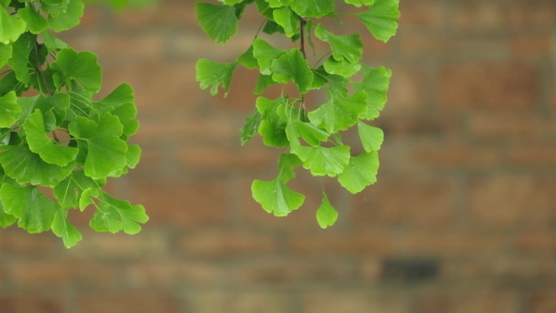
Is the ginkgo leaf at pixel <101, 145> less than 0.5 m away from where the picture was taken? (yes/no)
no
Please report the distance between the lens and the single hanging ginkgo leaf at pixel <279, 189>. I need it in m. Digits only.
1.238
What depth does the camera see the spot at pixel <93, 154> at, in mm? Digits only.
1175
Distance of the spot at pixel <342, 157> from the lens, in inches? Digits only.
47.4
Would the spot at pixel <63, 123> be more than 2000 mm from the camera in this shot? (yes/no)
no
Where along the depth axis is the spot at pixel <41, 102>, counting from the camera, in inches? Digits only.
47.5
